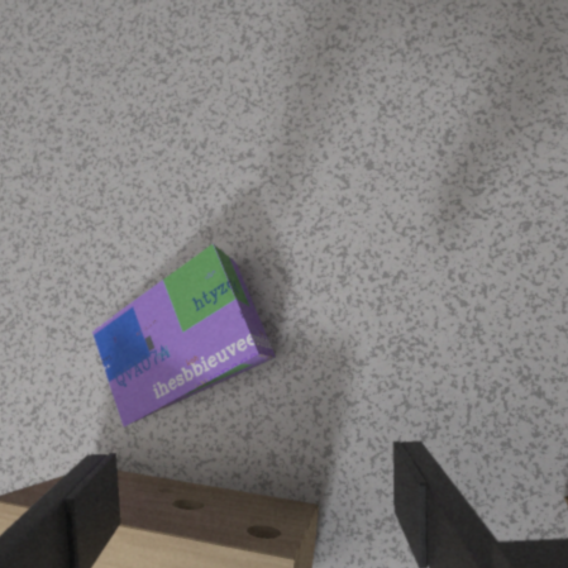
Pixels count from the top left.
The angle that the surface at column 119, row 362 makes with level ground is 21°.
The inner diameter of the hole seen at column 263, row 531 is 1.2 centimetres.
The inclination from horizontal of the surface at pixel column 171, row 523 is 90°.
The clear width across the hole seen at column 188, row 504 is 1.3 centimetres.
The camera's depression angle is 74°.
